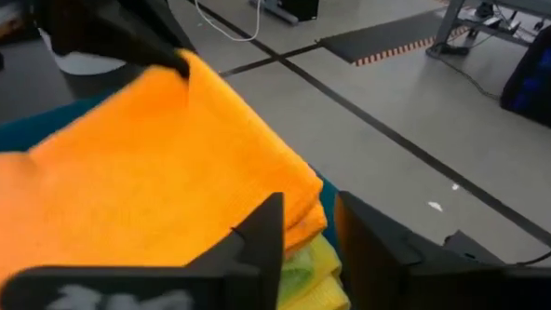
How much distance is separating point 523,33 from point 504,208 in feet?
5.126

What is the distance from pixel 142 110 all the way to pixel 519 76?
231.1 cm

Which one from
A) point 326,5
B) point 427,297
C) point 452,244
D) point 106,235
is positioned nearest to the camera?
point 427,297

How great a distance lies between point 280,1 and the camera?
261.1 cm

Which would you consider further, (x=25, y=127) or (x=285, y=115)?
(x=285, y=115)

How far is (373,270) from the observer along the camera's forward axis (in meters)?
0.072

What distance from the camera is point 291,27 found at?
2.597 metres

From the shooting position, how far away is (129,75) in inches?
14.33

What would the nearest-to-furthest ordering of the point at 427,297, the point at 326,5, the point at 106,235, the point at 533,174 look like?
the point at 427,297, the point at 106,235, the point at 533,174, the point at 326,5

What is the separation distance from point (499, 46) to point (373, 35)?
1.113 meters

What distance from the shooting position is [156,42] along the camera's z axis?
0.185 meters

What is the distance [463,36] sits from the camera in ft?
8.288

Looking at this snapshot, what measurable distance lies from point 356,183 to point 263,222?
1.410 m

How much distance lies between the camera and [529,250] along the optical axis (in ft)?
4.001

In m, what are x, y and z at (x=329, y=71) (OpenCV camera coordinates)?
(0.387, -0.596, 2.135)

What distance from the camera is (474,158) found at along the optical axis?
5.259 feet

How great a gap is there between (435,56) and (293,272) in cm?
272.3

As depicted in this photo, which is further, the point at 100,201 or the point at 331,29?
the point at 331,29

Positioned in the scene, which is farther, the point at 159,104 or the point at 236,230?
the point at 159,104

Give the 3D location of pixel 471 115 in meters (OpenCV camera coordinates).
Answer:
(1.235, -0.247, 1.870)

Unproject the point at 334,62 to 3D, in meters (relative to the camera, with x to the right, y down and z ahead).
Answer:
(0.436, -0.681, 2.213)

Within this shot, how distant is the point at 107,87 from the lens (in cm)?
34.4

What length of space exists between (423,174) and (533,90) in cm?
100.9
